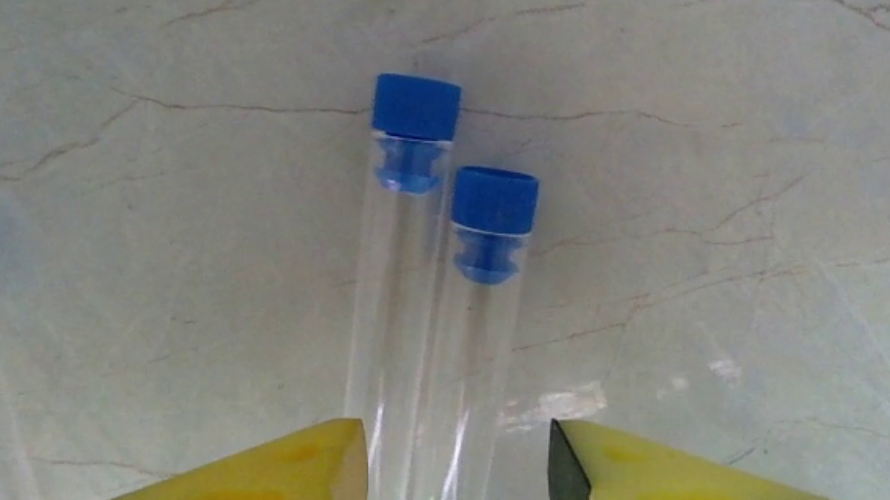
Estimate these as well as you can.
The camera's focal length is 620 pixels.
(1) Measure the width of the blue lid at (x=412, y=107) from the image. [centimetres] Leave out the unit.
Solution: 1.0
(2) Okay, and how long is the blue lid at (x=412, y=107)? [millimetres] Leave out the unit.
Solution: 15
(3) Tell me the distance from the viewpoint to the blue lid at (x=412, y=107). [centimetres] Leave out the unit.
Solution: 10.8
